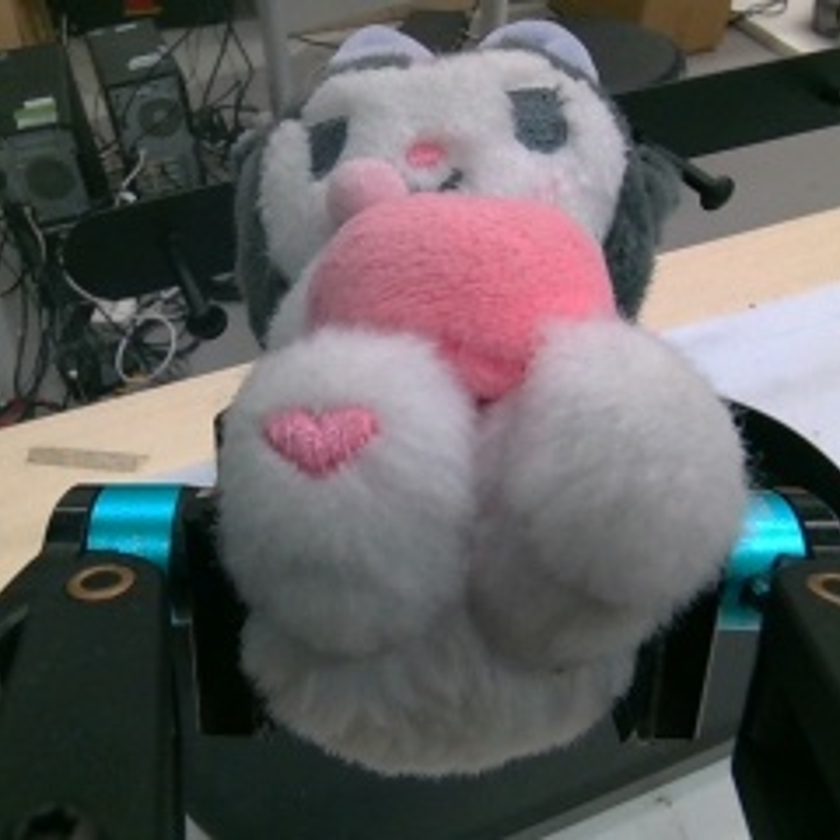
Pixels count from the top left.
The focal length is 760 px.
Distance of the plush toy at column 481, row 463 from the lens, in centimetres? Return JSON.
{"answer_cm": 5.9}
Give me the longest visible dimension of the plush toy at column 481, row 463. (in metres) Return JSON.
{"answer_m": 0.071}
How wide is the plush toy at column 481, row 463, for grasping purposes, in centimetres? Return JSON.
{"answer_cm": 3.9}
